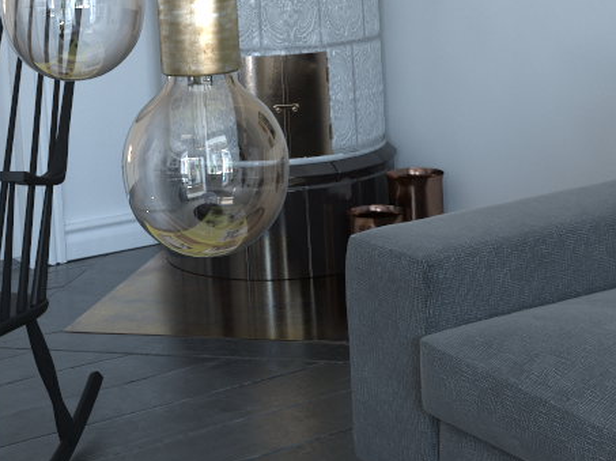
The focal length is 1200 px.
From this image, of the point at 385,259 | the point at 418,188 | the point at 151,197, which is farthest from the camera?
the point at 418,188

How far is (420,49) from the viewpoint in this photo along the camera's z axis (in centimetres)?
372

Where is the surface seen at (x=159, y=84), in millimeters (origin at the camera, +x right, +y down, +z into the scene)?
(-500, -485, 4022)

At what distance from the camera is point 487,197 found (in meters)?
3.59

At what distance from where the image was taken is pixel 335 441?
2.51m

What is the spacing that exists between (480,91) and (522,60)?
0.68 feet

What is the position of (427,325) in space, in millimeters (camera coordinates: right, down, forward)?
(188, 146, 1996)

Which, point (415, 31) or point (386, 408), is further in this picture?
point (415, 31)

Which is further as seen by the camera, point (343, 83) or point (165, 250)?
point (165, 250)

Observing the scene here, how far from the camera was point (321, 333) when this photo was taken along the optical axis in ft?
10.3

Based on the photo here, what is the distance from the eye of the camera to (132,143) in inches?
20.2

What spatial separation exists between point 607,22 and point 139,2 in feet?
8.70

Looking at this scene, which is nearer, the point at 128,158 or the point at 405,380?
the point at 128,158

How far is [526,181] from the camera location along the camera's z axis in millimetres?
3436

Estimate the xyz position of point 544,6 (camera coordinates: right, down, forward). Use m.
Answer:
(0.64, -0.60, 3.24)

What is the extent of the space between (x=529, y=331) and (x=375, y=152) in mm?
1862

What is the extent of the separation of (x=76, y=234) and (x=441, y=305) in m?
2.17

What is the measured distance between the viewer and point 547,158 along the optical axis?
3.35m

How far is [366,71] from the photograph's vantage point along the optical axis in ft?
12.0

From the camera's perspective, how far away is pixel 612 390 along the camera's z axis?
1.73 m

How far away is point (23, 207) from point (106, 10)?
337cm

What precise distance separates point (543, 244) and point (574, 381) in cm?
38

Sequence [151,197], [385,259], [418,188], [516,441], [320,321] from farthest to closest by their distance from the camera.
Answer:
[418,188], [320,321], [385,259], [516,441], [151,197]
